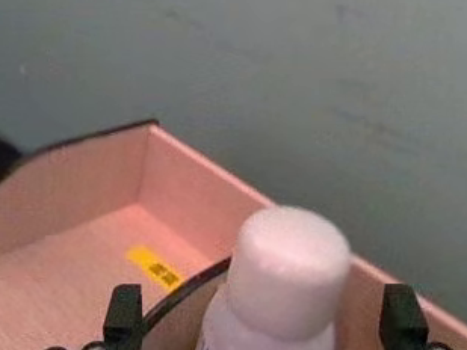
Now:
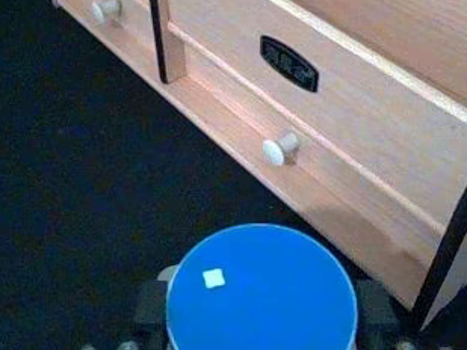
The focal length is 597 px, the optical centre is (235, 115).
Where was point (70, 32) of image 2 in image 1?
out of view
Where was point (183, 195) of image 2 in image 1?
out of view
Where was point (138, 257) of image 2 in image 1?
out of view
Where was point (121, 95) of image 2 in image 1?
out of view
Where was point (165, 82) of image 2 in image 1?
out of view
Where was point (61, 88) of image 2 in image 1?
out of view
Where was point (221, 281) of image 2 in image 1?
out of view
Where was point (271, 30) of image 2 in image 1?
out of view
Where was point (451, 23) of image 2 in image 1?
out of view
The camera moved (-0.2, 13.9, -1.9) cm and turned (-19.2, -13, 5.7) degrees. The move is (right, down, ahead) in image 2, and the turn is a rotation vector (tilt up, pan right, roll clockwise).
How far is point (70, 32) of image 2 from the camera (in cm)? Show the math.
Match in image 1: out of view, so can't triangulate
Depth: about 35.0 cm
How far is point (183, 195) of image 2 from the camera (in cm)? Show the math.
Match in image 1: out of view, so can't triangulate
Depth: about 26.5 cm
